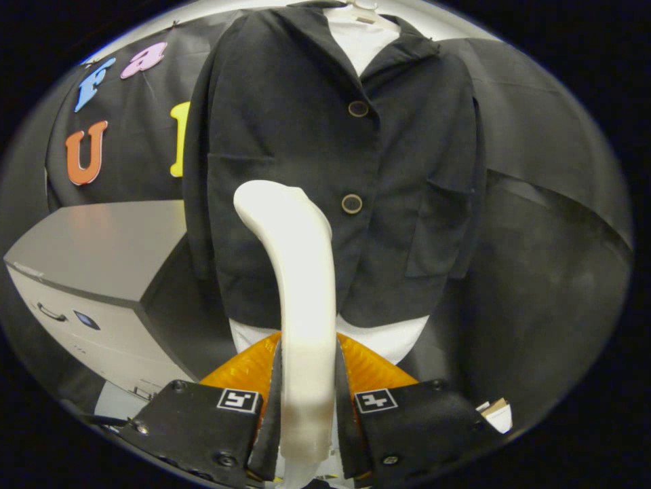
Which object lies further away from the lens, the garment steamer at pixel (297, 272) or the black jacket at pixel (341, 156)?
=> the black jacket
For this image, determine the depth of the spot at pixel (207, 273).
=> around 27.6 centimeters
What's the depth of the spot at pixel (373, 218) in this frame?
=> around 23.0 centimeters
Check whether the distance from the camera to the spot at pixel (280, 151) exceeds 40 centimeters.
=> no
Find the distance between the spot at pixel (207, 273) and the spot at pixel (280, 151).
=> around 21.3 centimeters
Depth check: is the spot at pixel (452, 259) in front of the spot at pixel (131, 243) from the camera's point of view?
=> no
